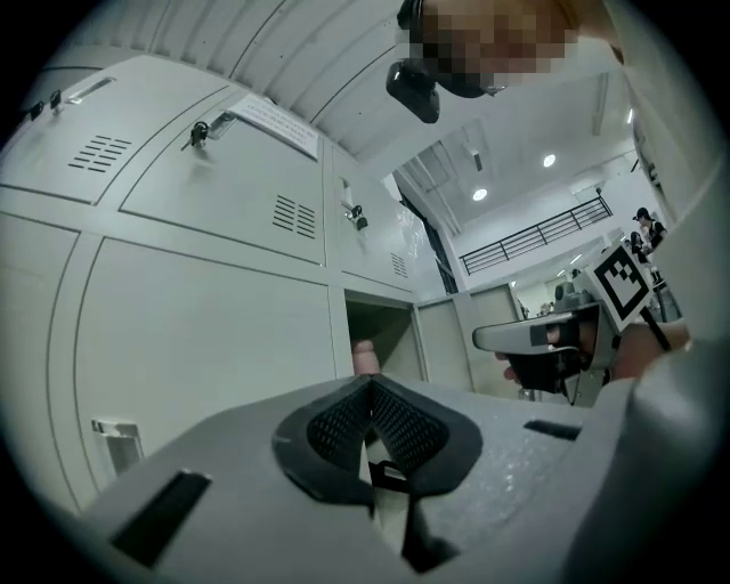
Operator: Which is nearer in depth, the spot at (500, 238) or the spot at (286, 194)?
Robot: spot at (286, 194)
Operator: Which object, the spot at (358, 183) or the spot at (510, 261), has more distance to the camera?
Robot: spot at (510, 261)
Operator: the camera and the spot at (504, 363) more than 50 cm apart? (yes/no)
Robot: no
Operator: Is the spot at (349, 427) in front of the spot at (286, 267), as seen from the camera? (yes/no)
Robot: yes
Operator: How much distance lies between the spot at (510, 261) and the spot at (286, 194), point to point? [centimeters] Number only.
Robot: 709.5
